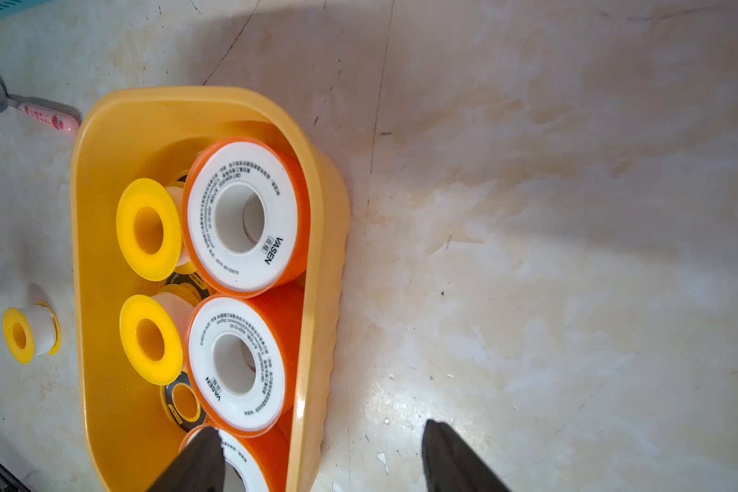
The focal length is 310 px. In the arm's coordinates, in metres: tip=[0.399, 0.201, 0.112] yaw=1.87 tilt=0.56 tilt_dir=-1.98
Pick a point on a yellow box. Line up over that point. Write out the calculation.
Yellow box: pixel (145, 132)
Where the gripper would land: (397, 342)
Error right in the picture: about -0.143 m
Error up in the picture: about 0.112 m
Picture right, in the arm's axes = (cos(yaw), sin(yaw)) = (cos(1.87), sin(1.87)) = (-0.295, 0.956)
Picture up, in the arm's axes = (-sin(yaw), cos(yaw)) = (-0.956, -0.295)
Move = error right * picture right + error up * picture up = -0.143 * (-0.295, 0.956) + 0.112 * (-0.956, -0.295) = (-0.065, -0.170) m
New position = tip + move = (0.399, 0.201) + (-0.065, -0.170) = (0.334, 0.031) m
Length of the move = sqrt((-0.065)^2 + (-0.170)^2) = 0.182 m
Already lined up (within 0.02 m)? 0.182 >= 0.02, so no
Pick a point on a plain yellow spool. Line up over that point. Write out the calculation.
Plain yellow spool: pixel (149, 214)
Where the gripper would land: (397, 342)
Error right in the picture: about -0.151 m
Error up in the picture: about 0.067 m
Picture right, in the arm's axes = (cos(yaw), sin(yaw)) = (cos(1.87), sin(1.87)) = (-0.295, 0.956)
Picture up, in the arm's axes = (-sin(yaw), cos(yaw)) = (-0.956, -0.295)
Move = error right * picture right + error up * picture up = -0.151 * (-0.295, 0.956) + 0.067 * (-0.956, -0.295) = (-0.020, -0.164) m
New position = tip + move = (0.399, 0.201) + (-0.020, -0.164) = (0.379, 0.037) m
Length of the move = sqrt((-0.020)^2 + (-0.164)^2) = 0.165 m
Already lined up (within 0.02 m)? 0.165 >= 0.02, so no
